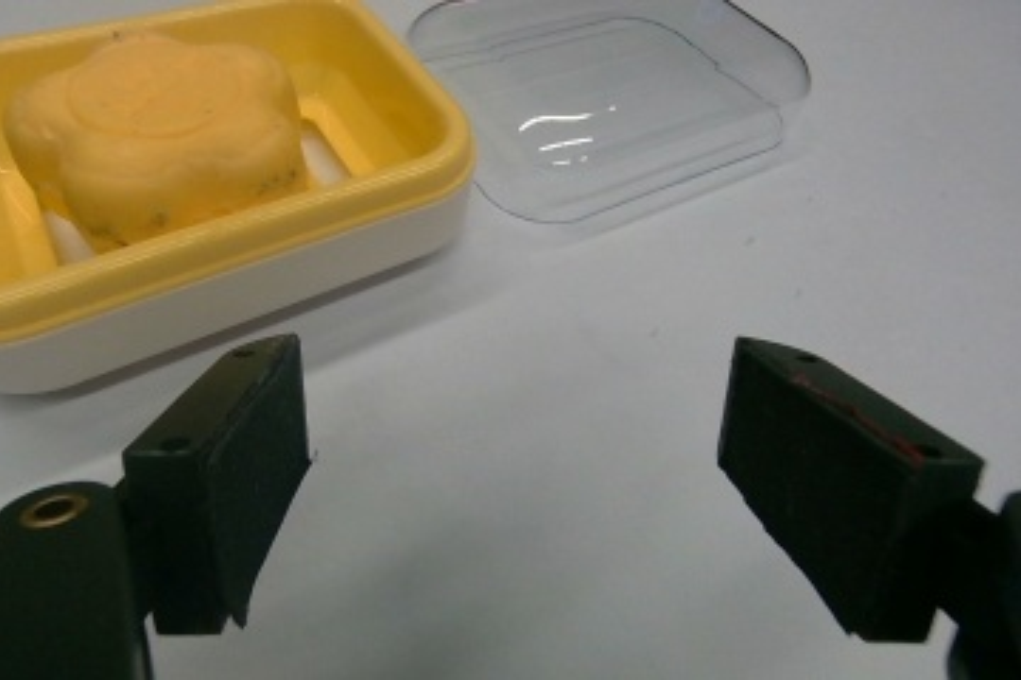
* **true width of the flower-shaped yellow soap near (x=151, y=134):** 6.2 centimetres
